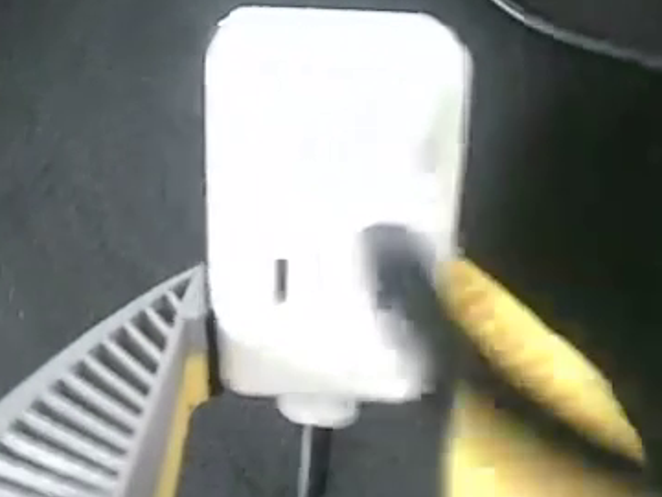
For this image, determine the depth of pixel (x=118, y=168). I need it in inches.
The camera is separated from pixel (x=118, y=168) by 6.5 in.

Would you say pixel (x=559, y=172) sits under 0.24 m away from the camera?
Yes

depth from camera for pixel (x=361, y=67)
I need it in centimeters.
Looking through the camera, pixel (x=361, y=67) is about 10.4 cm away.

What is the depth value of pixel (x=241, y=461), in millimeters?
The distance from the camera to pixel (x=241, y=461) is 156 mm.

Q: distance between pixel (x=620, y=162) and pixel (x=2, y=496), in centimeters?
Measured in 3D, the distance from pixel (x=620, y=162) to pixel (x=2, y=496) is 10.4 cm.

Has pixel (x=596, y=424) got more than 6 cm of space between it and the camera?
Yes

